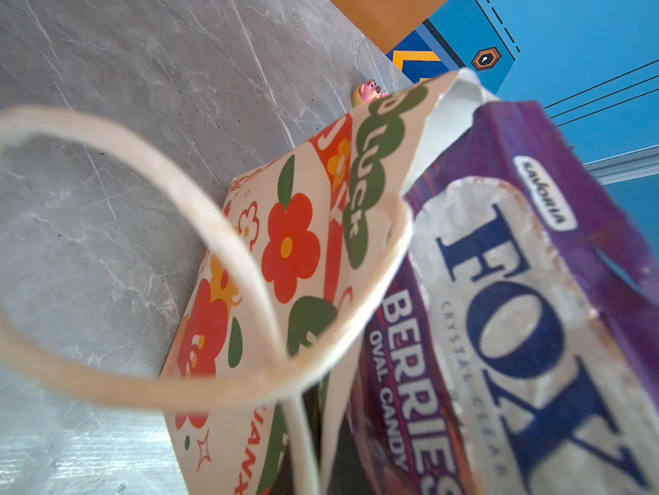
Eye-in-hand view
The photo places the spot at [263, 215] at a depth of 7 in.
The camera sees the spot at [340, 303] at a depth of 4 in.
Looking through the camera, the spot at [263, 37] is about 14 in away.
The vector from the spot at [121, 52] to the spot at [263, 215] has a length of 10 in.
Of the spot at [106, 422] and the spot at [193, 57], the one sitting further away is the spot at [193, 57].
